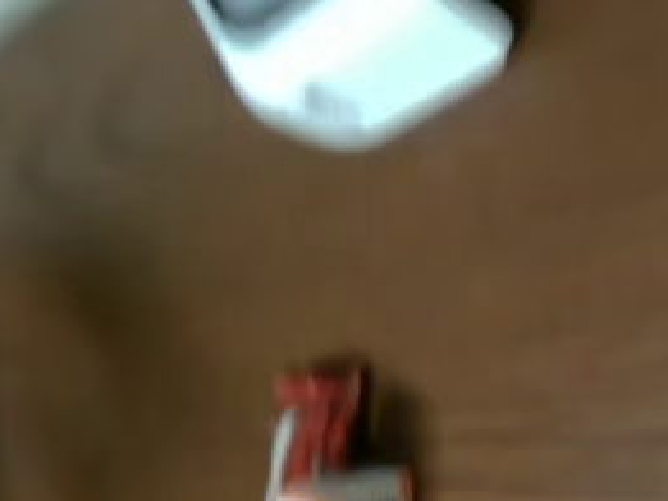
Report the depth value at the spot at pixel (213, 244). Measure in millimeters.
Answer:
That's 419 millimeters.
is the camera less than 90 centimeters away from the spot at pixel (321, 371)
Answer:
Yes.
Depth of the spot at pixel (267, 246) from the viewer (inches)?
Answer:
About 15.4 inches.
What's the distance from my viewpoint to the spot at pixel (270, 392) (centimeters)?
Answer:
I'd say 38.7 centimeters.
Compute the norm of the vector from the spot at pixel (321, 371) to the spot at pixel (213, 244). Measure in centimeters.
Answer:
~9.4 centimeters
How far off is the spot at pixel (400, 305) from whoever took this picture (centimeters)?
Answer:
The spot at pixel (400, 305) sits about 33.1 centimeters away.
